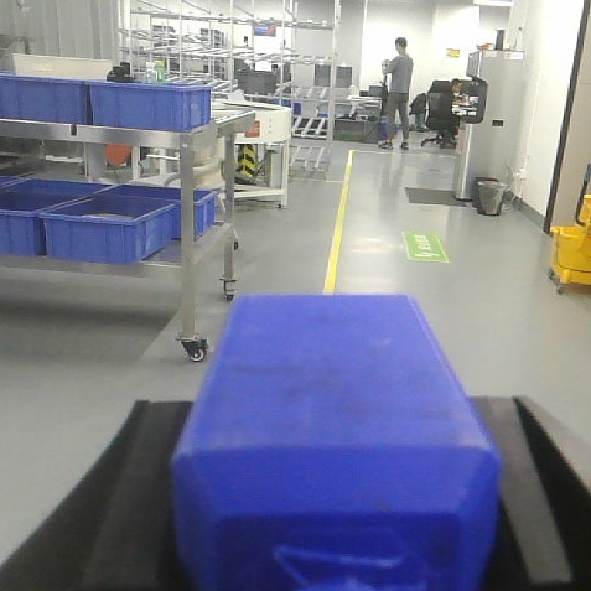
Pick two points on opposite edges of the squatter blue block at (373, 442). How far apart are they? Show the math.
Physical size ≈ 3.8 cm
Edge pixels: (179, 442), (492, 442)
Size in the image = 492 − 179 = 313 px
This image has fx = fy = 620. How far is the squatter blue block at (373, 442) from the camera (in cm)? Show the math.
Distance = focal length × physical size ÷ size in the image = 620 × 3.8 ÷ 313 = 7.5 cm
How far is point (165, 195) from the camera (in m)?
2.70
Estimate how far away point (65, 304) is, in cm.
273.6
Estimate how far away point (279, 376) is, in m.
0.09
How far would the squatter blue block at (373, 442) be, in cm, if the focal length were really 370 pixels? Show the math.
Distance = focal length × physical size ÷ size in the image = 370 × 3.8 ÷ 313 = 4.5 cm
